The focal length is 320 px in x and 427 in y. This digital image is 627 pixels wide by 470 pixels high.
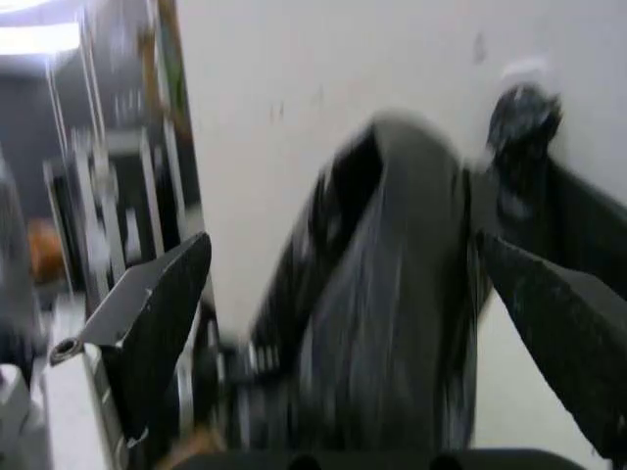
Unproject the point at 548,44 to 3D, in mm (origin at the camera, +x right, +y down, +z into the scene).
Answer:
(299, -182, 393)

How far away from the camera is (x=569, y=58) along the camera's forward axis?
0.383 meters

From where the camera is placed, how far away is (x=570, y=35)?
0.379m

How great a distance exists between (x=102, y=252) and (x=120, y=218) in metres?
0.108

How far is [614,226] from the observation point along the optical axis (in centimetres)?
35.5

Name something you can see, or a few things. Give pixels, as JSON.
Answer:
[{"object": "bag", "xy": [392, 294]}]

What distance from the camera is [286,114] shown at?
66.5 centimetres

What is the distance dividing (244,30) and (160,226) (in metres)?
0.781

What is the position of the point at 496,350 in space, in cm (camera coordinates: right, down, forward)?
(27.1, 12.2, 45.8)

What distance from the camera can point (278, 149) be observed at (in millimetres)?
690

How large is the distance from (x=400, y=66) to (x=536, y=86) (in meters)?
0.193

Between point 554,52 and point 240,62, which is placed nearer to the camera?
point 554,52

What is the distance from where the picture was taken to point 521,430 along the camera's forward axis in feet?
1.491

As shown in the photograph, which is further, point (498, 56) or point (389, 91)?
point (389, 91)

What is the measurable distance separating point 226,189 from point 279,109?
23.3 cm

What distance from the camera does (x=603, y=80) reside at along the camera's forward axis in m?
0.367

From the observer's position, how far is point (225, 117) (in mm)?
777
